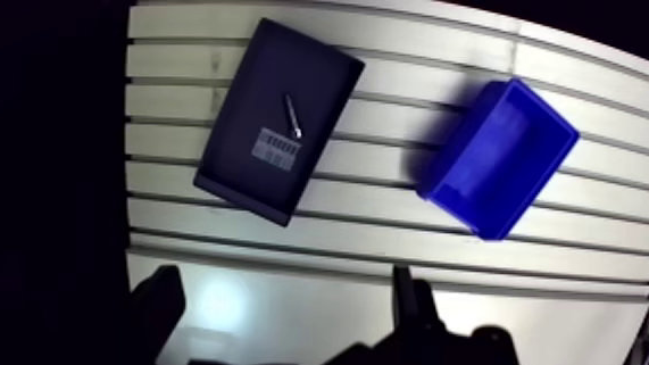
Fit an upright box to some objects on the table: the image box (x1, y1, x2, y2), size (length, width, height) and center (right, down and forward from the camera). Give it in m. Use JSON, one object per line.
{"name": "black tray", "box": [194, 18, 364, 225], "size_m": [0.207, 0.130, 0.025], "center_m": [-0.058, -0.070, 0.495]}
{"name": "blue plastic bin", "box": [417, 78, 579, 240], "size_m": [0.166, 0.113, 0.075], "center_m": [0.190, -0.031, 0.462]}

